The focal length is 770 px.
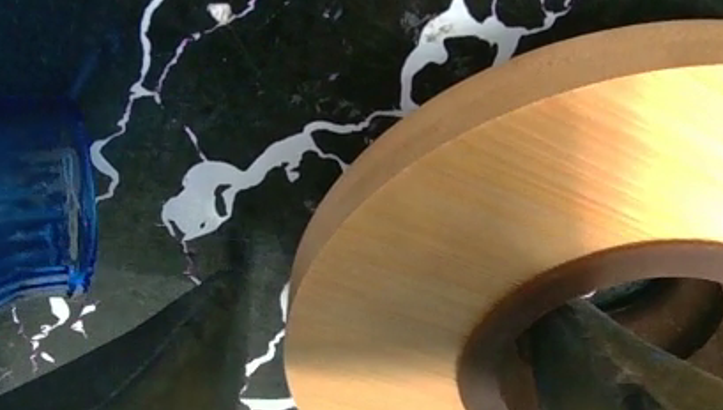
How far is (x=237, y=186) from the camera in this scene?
0.450ft

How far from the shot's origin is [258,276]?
153 millimetres

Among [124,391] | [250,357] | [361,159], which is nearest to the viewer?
[124,391]

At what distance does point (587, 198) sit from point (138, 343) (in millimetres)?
66

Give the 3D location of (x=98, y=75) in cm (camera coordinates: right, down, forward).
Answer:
(-4.1, -2.0, 12.1)

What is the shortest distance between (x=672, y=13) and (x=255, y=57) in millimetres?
64

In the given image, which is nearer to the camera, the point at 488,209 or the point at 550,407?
the point at 488,209

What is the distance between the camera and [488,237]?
0.109 metres

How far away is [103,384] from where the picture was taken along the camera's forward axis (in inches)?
3.66

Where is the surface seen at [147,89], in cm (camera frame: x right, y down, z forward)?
(-3.4, -1.8, 12.3)

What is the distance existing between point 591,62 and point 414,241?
0.035 m

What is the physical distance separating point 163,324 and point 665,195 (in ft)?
0.249

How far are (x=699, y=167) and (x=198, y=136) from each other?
0.078m

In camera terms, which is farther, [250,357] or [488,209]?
[250,357]

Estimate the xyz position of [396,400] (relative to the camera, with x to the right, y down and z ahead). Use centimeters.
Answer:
(0.6, 3.5, 13.6)

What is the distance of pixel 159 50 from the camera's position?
0.389 feet

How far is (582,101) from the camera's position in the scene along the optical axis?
93mm

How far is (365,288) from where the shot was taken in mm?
117

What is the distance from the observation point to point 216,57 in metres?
0.119

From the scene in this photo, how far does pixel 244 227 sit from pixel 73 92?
3.8 centimetres

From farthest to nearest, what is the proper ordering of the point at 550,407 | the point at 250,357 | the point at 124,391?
the point at 250,357 → the point at 550,407 → the point at 124,391

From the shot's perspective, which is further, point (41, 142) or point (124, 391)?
point (41, 142)

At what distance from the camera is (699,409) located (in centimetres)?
8.2
